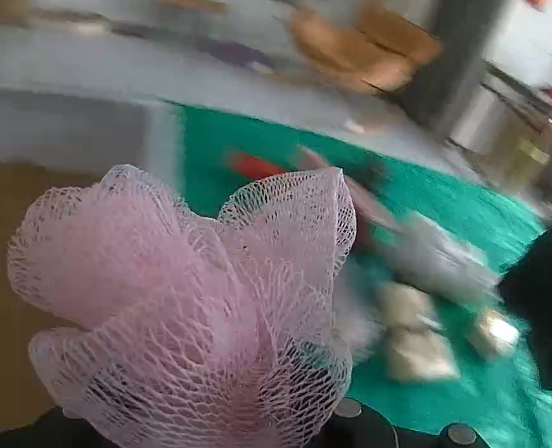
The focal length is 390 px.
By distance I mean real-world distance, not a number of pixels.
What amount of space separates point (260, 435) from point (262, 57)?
273.8 cm

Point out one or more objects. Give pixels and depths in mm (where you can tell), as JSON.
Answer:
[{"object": "table", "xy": [445, 409], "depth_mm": 352}, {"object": "pink mesh bath pouf", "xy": [191, 326]}]

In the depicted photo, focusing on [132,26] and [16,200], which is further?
[132,26]

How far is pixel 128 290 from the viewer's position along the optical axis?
8.0cm

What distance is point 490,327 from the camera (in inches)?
17.09

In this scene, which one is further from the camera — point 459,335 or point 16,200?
point 459,335

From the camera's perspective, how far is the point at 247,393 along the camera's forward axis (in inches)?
3.01

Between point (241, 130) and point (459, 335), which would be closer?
point (459, 335)

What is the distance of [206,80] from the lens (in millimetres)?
2081

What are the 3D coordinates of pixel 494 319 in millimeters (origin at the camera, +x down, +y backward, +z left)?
(121, -450, -294)

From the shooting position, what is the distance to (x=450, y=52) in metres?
2.383

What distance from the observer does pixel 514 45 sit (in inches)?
83.59

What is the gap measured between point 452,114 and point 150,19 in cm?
221.0

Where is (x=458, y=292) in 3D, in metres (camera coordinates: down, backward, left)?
(0.082, -0.450, -0.232)

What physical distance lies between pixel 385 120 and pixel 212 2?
54.14 inches

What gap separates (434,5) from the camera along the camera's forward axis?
239.3 cm

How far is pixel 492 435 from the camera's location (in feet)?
1.128

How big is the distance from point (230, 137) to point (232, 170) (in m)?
0.089
